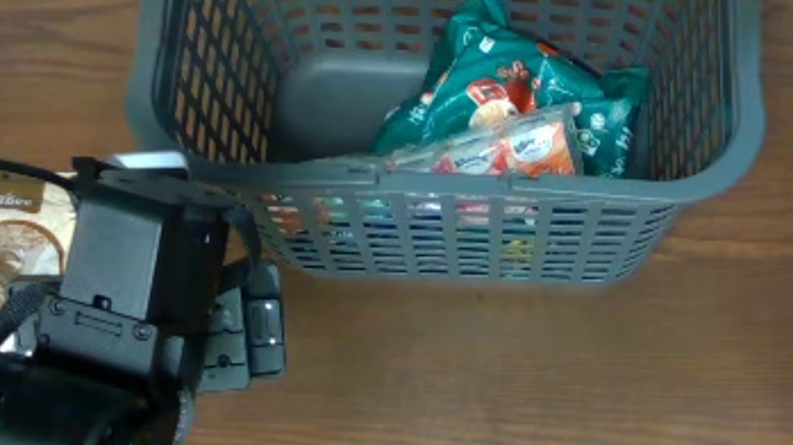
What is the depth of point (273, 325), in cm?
58.9
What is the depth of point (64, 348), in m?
0.434
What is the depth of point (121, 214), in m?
0.418
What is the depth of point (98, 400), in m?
0.391
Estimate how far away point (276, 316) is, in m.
0.588
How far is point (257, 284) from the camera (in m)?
0.587
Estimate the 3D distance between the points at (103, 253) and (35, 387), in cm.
6.3
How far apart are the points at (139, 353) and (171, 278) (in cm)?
3.5
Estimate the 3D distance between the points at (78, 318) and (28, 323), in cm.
15.3
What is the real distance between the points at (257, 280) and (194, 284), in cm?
13.5
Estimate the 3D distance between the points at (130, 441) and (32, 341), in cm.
20.7
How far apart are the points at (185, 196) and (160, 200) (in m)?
0.023
